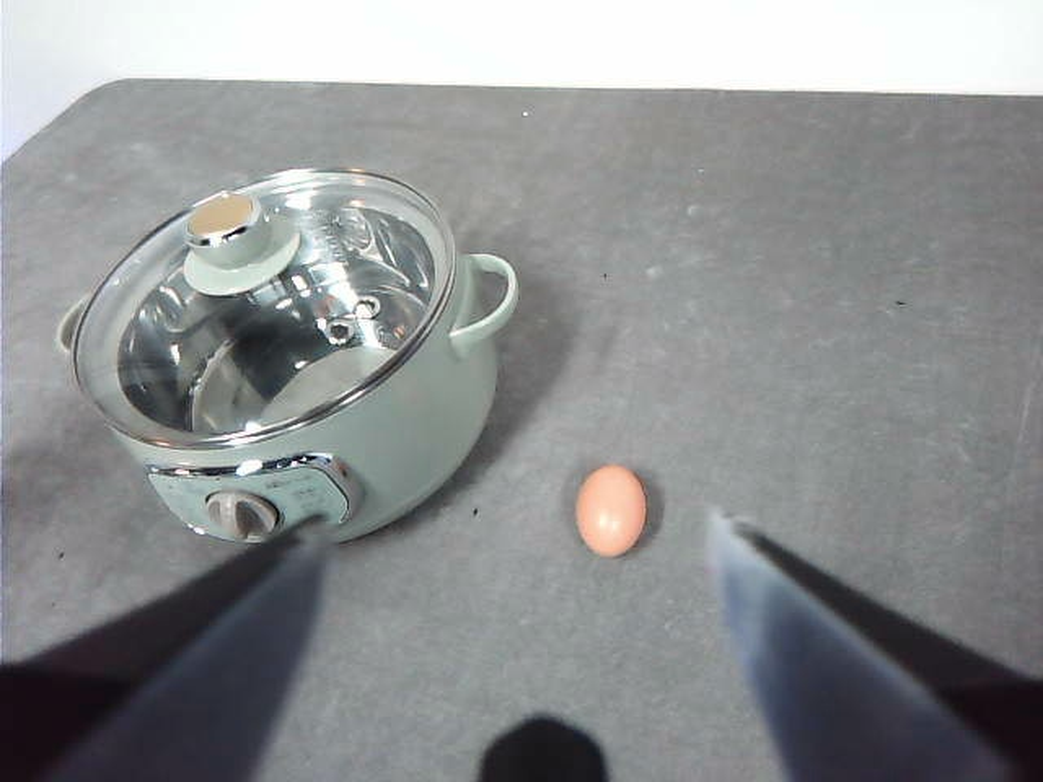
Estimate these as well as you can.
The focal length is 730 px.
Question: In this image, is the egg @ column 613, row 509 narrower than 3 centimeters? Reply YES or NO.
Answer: NO

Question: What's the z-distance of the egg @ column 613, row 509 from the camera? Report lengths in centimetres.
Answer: 43.8 centimeters

